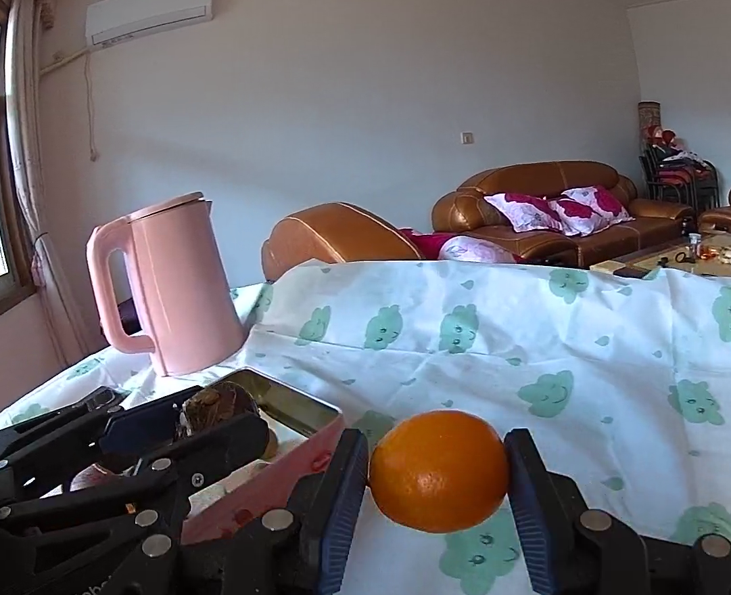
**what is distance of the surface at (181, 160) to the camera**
About 2.215 m.

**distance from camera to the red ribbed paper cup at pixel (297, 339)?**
No red ribbed paper cup in this image.

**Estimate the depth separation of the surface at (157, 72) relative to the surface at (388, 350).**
About 1.590 m.

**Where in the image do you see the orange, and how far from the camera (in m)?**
(438, 480), 0.096 m

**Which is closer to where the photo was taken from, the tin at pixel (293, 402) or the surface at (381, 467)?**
The surface at (381, 467).

